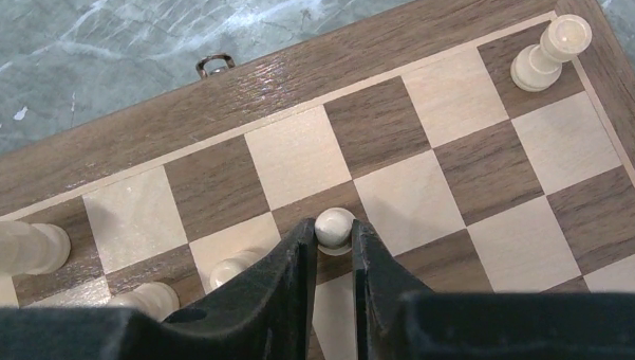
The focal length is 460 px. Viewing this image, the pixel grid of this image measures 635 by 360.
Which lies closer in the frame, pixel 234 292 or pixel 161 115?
pixel 234 292

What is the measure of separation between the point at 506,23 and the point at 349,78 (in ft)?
0.208

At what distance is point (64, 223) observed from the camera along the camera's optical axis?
0.168 m

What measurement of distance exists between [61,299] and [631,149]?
207 mm

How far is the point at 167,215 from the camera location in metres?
0.166

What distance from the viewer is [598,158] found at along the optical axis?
0.511 ft

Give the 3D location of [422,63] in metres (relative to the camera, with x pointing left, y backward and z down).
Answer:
(-0.039, -0.167, -0.043)

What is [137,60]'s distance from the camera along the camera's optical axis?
0.665ft

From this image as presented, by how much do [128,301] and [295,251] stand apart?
0.193 feet

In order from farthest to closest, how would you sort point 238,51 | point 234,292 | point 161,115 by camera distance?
point 238,51
point 161,115
point 234,292

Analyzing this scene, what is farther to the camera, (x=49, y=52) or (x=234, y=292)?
(x=49, y=52)

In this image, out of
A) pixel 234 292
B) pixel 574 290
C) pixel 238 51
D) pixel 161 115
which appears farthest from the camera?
pixel 238 51

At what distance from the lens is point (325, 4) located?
200 millimetres

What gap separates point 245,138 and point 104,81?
7.9 centimetres

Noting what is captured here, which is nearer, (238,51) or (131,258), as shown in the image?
(131,258)

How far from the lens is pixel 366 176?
0.531ft

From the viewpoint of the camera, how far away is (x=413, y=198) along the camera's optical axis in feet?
0.523

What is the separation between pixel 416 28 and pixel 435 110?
3.3 cm

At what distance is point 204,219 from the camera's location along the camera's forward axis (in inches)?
6.48

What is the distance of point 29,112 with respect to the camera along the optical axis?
7.98 inches

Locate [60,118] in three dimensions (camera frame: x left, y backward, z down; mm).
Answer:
(108, -201, -26)

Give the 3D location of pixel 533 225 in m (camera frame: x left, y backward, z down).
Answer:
(-0.075, -0.154, 0.016)

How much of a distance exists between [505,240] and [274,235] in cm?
8.0
